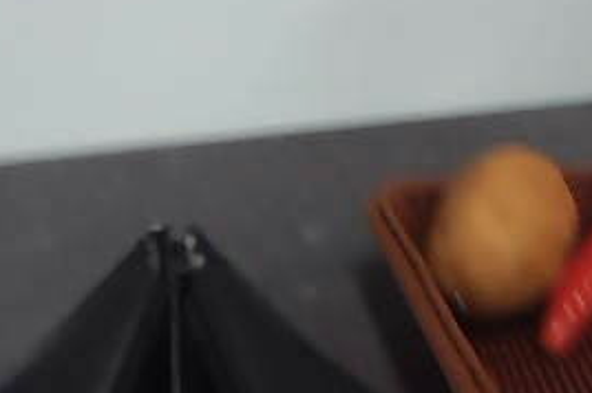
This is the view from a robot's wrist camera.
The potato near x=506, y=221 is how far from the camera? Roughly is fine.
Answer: 47 centimeters
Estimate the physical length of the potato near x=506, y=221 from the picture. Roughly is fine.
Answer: 9 centimeters
